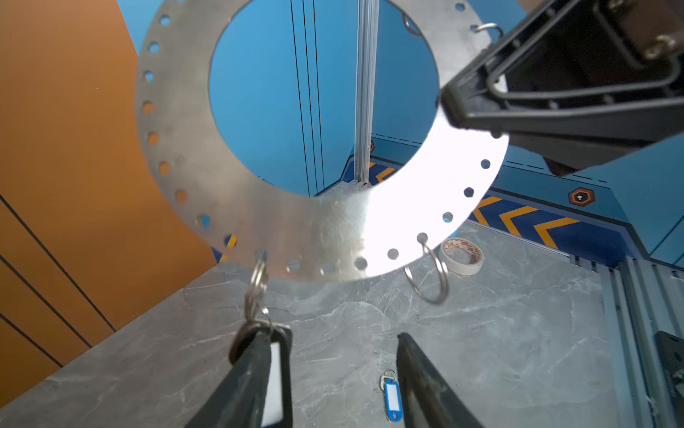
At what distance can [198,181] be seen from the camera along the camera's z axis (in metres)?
0.09

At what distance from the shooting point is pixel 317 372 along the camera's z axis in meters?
0.38

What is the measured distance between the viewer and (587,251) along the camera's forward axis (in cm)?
60.1

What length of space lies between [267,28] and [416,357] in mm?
604

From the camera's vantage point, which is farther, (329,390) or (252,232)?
(329,390)

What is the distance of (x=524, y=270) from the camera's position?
0.54m

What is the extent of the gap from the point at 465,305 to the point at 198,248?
564 millimetres

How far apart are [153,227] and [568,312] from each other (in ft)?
2.60

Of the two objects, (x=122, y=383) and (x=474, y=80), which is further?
(x=122, y=383)

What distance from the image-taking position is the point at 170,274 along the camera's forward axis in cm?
49.4

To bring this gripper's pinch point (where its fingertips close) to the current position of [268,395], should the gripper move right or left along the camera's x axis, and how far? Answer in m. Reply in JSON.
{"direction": "left", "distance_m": 0.021}

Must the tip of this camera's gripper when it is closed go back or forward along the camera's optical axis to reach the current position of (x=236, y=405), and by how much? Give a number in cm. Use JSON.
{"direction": "back", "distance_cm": 3.0}

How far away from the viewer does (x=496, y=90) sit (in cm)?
8.3

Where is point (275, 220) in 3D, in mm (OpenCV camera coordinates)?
(-21, 4, 85)

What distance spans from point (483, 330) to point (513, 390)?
0.289 feet

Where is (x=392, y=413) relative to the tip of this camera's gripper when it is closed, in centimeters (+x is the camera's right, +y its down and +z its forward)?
(8.3, 21.5, 24.0)

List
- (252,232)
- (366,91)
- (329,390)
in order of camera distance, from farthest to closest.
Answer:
(366,91) → (329,390) → (252,232)

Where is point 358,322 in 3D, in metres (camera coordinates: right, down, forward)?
(0.046, 0.196, 0.447)

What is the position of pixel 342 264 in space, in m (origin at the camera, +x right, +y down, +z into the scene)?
(0.003, 0.017, 0.082)

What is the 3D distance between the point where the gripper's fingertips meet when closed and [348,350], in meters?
0.36

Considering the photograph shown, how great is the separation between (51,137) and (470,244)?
0.76 metres

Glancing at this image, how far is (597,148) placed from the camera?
0.09 m

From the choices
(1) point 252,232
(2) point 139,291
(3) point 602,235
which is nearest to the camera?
(1) point 252,232

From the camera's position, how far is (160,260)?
470 mm

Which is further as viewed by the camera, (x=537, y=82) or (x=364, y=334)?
(x=364, y=334)

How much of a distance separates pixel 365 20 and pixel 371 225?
2.615ft

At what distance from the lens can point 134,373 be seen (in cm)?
38.8
